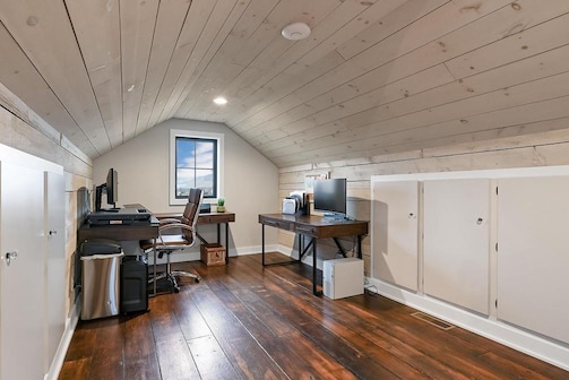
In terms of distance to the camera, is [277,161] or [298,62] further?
[277,161]

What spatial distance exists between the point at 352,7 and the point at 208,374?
7.61ft

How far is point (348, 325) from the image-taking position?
2.67 meters

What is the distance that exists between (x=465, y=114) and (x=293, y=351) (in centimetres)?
211

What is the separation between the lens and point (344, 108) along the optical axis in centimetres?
292

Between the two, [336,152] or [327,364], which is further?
[336,152]

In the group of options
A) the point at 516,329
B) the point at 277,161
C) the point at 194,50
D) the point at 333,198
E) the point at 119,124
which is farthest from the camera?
the point at 277,161

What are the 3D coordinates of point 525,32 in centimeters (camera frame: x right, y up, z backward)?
(120, 79, -167)

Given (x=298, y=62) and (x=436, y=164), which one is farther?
(x=436, y=164)

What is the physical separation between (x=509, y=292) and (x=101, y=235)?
338 centimetres

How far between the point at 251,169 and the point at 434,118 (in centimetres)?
326

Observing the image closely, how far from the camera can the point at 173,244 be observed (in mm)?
3504

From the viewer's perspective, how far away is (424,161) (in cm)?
304

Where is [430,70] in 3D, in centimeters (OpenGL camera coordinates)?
(95, 78, -213)

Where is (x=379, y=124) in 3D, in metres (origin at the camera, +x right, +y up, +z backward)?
(0.86, 0.59, -2.94)

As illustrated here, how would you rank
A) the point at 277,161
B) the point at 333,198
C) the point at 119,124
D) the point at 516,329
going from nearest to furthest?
the point at 516,329 → the point at 119,124 → the point at 333,198 → the point at 277,161

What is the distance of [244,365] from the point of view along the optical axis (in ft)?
6.62

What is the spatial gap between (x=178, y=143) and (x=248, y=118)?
134 centimetres

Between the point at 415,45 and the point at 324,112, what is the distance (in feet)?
4.03

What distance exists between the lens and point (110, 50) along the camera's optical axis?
1273 mm

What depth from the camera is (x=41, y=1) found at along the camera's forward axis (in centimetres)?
75

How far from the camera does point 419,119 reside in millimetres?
2647

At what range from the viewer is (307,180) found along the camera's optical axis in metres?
4.70
